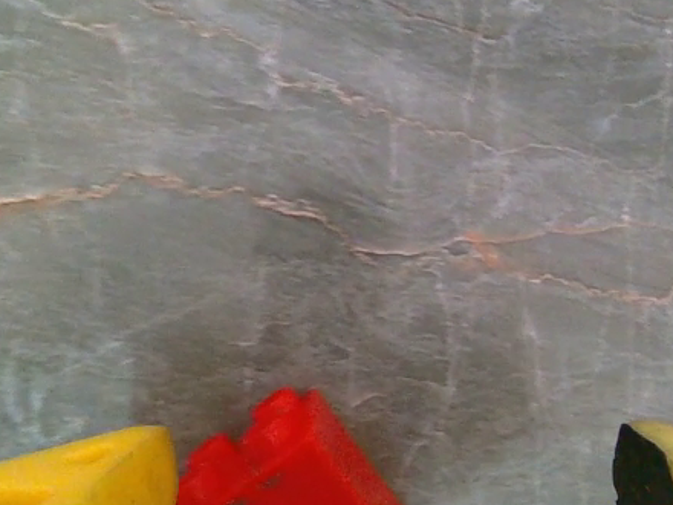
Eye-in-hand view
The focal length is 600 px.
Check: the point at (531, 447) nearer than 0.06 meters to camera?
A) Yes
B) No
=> B)
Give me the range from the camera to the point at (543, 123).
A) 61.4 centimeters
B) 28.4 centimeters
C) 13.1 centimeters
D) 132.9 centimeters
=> C)
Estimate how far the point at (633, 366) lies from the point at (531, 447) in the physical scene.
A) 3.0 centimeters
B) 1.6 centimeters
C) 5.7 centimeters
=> A)
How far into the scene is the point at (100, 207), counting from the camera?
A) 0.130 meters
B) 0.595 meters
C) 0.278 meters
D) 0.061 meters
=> A)
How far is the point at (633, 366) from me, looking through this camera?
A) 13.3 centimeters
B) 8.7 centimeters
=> A)
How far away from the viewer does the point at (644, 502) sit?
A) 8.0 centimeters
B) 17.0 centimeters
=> A)
